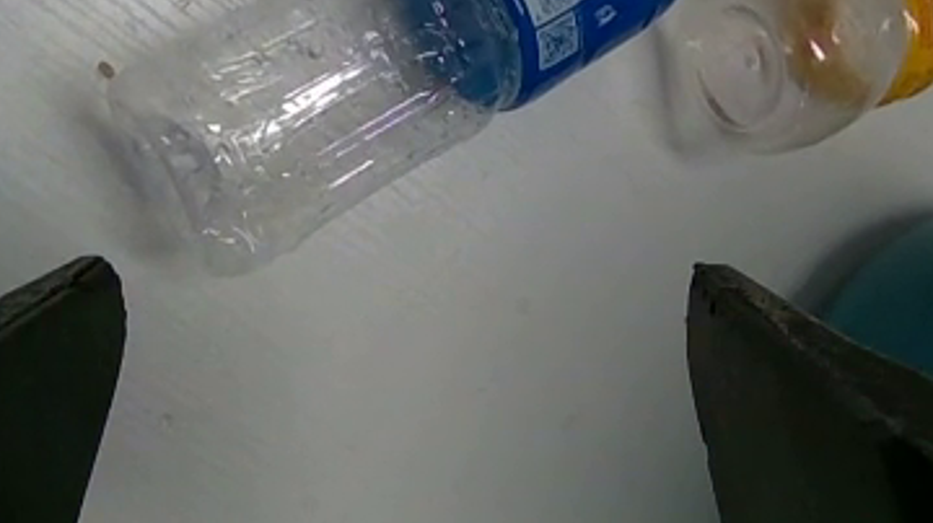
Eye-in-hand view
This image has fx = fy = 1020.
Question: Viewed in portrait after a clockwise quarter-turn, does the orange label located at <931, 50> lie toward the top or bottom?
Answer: bottom

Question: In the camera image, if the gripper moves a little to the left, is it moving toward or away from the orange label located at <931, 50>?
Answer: away from

